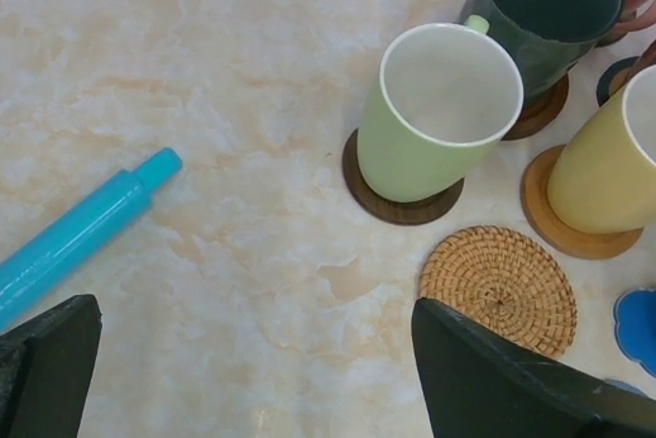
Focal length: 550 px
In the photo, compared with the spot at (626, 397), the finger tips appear higher.
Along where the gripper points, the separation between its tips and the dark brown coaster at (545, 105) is 26.6 centimeters.
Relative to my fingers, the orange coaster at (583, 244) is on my right.
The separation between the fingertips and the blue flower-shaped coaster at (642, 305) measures 35.3 centimeters.
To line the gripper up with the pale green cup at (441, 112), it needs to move 12.5 centimeters right.
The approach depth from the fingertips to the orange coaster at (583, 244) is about 16.4 centimeters.
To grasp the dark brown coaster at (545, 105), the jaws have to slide right.
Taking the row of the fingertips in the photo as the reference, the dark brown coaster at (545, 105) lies above it.
